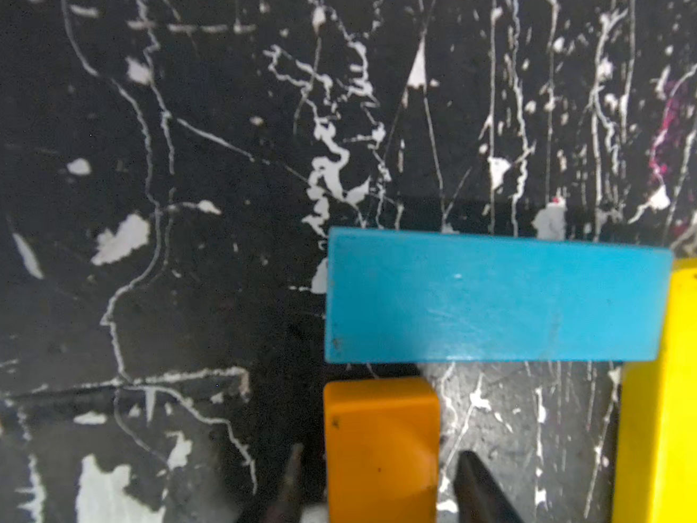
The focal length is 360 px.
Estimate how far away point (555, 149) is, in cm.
9.8
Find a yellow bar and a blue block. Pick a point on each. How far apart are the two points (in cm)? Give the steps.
Yellow bar: pixel (682, 392), depth ≈ 9.6 cm
Blue block: pixel (431, 298), depth ≈ 8.2 cm
Difference across the image ≈ 7.5 cm
Depth difference = 9.6 - 8.2 = 1.4 cm
Straight-line distance = √(difference across the image² + depth difference²) = √(7.5² + 1.4²) = 7.6 cm
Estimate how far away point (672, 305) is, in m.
0.09
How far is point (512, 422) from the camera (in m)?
0.11
